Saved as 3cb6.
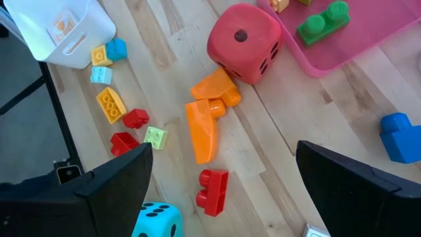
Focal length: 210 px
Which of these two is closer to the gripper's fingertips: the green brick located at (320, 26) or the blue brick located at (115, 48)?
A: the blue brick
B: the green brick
B
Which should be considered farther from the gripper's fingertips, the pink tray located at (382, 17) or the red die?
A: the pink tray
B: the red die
A
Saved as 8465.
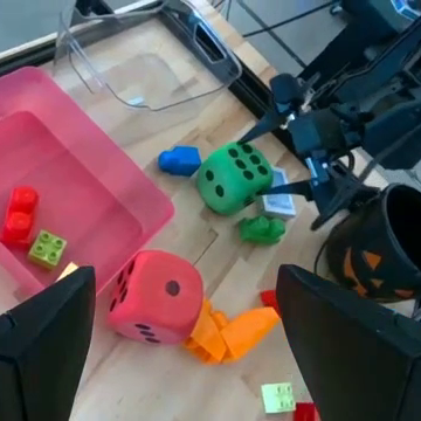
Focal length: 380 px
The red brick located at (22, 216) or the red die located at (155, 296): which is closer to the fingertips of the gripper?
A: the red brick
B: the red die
B
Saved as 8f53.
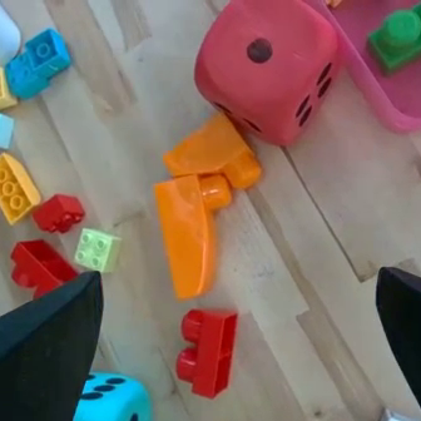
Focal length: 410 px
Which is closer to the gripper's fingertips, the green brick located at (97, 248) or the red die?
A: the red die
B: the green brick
A
